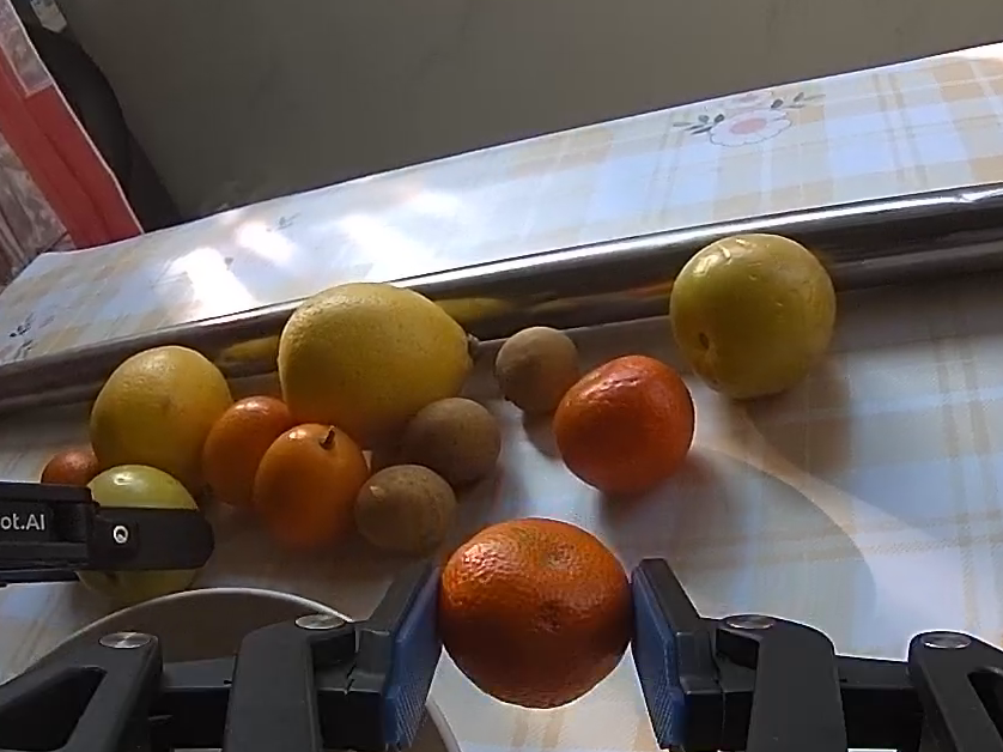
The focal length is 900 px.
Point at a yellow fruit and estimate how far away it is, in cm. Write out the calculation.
Position in the image: (753, 307)
Edges: (695, 370), (811, 254)
Size in the image = sqrt((811 - 695)**2 + (370 - 254)**2) = 164 px
True size ~ 4.6 cm
Distance from the camera = focal length * true size / size in the image = 900 * 4.6 / 164 = 25.2 cm
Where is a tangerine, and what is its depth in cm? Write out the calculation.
Position in the image: (533, 598)
Edges: (535, 519), (535, 707)
Size in the image = 707 - 519 = 188 px
True size ~ 2.9 cm
Distance from the camera = focal length * true size / size in the image = 900 * 2.9 / 188 = 13.9 cm
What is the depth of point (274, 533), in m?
0.27
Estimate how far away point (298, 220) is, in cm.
50.0
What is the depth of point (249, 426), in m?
0.29
